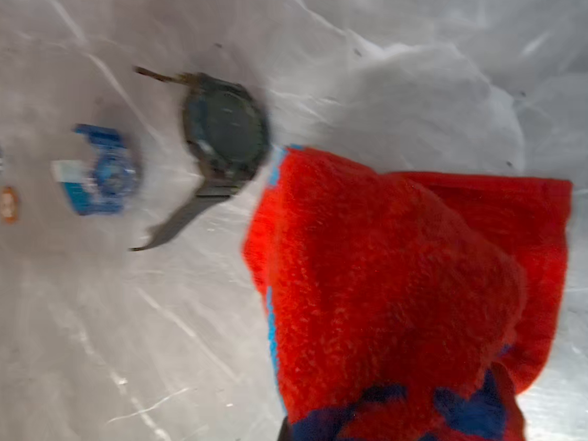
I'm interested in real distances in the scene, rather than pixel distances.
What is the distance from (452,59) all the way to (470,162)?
0.047 meters

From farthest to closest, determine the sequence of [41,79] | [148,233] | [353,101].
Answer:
[41,79] → [148,233] → [353,101]

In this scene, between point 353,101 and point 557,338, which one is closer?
point 557,338

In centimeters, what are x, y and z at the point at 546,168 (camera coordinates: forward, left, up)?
(14.3, -11.1, 2.1)

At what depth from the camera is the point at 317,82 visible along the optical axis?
0.691 ft

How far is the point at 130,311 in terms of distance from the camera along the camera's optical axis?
33.2 centimetres

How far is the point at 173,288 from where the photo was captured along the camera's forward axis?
0.296 metres

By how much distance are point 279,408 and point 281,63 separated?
0.209 metres

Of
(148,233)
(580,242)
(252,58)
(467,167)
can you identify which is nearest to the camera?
(580,242)

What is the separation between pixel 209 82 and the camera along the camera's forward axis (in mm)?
204

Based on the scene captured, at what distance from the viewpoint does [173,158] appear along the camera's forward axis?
28.8cm

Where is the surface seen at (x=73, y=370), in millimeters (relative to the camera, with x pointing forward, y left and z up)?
(399, 230, -149)

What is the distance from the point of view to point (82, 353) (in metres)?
0.384

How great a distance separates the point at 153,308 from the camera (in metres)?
0.312

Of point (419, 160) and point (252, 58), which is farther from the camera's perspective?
point (252, 58)

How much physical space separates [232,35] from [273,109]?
0.058m

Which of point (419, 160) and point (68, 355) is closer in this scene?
point (419, 160)

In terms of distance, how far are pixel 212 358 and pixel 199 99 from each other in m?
0.175

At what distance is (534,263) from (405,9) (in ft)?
0.435

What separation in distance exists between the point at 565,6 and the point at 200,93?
0.571 feet

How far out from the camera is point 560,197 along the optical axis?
13.9 cm

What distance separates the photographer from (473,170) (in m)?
0.161

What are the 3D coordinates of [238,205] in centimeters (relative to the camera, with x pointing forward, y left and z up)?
(25.2, 3.7, 0.9)
